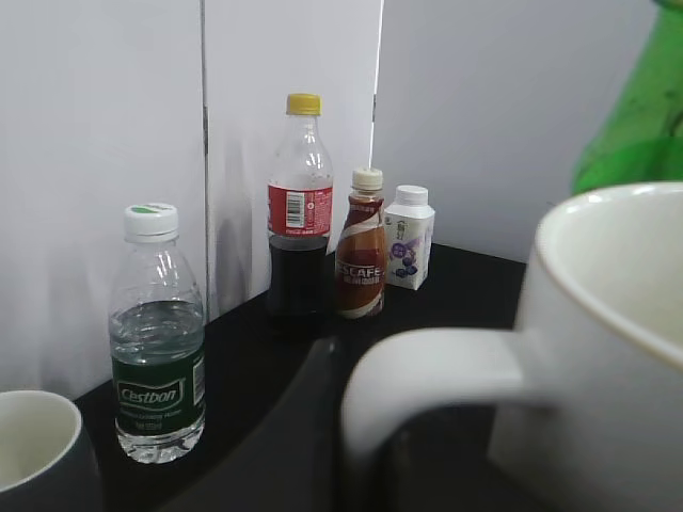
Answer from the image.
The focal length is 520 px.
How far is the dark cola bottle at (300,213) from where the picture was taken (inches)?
19.1
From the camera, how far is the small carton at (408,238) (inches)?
26.0
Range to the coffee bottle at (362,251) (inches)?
22.1
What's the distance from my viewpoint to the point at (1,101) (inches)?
13.0
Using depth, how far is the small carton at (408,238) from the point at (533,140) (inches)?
10.5
